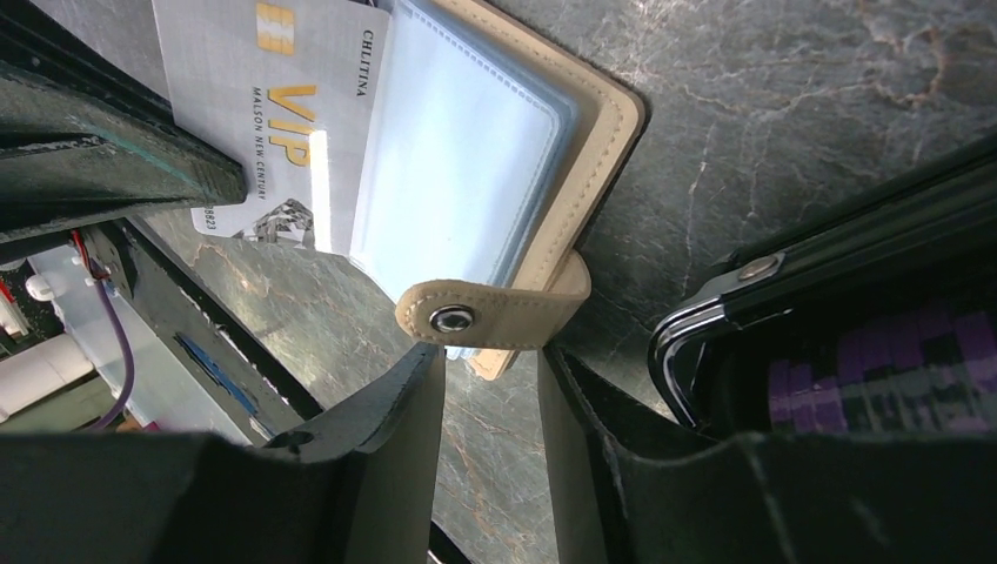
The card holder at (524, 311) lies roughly 3.6 cm from the fingertips.
